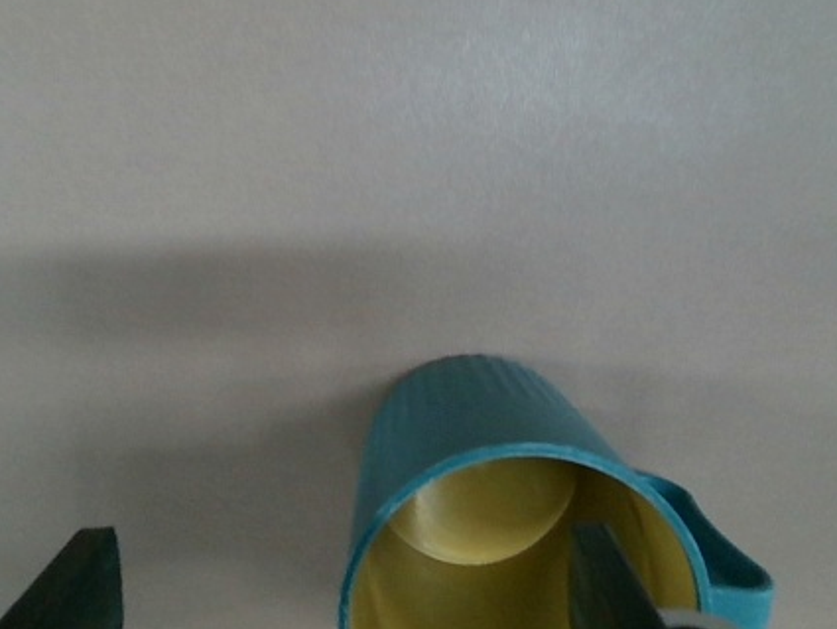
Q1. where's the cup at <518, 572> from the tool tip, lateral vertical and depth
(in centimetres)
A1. Right: 5 cm / down: 5 cm / forward: 7 cm.

